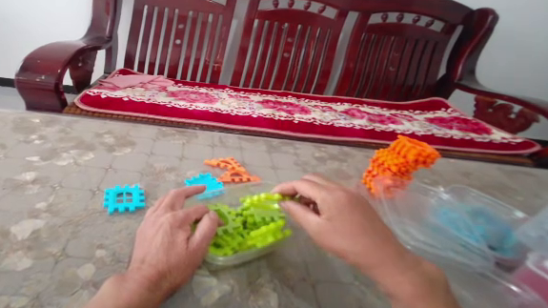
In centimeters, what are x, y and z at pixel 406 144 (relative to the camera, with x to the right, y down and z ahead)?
(21.3, -2.8, 57.4)

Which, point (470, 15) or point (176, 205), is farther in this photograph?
point (470, 15)

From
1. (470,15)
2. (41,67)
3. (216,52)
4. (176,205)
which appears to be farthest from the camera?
(470,15)

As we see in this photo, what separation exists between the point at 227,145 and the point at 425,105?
4.279ft

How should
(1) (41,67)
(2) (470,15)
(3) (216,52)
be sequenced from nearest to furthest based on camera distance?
(1) (41,67), (3) (216,52), (2) (470,15)

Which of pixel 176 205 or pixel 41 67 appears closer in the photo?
pixel 176 205

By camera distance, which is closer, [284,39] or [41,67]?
[41,67]

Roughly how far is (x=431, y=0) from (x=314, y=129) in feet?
3.351

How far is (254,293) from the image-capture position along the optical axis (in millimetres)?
388

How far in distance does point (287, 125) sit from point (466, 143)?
65.5 cm

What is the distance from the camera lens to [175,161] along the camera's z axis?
1.731 feet

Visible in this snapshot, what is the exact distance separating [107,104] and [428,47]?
146.9 cm

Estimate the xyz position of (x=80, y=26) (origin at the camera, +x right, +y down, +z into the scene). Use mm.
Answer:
(-1332, -1145, 1666)

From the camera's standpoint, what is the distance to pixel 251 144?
64.4 cm

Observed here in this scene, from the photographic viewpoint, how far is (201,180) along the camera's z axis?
0.507 m

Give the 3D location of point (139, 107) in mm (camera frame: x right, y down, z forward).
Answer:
(-414, -179, 870)

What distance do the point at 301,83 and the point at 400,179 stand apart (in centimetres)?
95.4

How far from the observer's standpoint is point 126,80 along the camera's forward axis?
104.7 centimetres

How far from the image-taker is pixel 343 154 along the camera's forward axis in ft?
2.307

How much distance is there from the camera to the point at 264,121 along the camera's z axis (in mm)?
980

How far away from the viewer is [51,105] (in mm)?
757

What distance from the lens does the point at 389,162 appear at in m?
0.583

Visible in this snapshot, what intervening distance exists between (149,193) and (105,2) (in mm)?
1113
